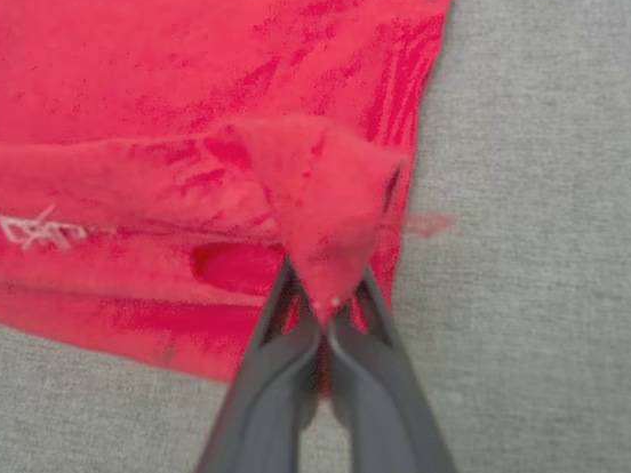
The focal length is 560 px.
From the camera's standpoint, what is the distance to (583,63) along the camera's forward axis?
7.95 inches

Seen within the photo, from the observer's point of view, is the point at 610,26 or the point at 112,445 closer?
the point at 112,445

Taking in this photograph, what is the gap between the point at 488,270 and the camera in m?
0.18

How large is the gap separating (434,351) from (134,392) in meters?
0.10

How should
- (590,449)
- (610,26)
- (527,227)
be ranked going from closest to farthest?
1. (590,449)
2. (527,227)
3. (610,26)

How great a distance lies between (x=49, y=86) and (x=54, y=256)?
85 millimetres

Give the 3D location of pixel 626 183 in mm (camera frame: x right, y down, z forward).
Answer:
(103, -18, 183)

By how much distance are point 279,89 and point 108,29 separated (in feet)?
0.29

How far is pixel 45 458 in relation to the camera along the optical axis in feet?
0.60

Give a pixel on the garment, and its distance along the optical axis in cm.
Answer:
(42, 109), 22.7 cm

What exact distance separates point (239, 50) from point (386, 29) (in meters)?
0.06

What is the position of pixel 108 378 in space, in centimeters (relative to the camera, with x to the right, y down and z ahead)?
(-7.0, 4.8, 18.7)

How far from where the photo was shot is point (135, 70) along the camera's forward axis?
0.23 metres

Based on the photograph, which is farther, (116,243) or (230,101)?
(230,101)

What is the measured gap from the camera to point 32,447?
185mm

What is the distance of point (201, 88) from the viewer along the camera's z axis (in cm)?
21.9

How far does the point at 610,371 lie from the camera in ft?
0.54

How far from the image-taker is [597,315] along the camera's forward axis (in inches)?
6.69
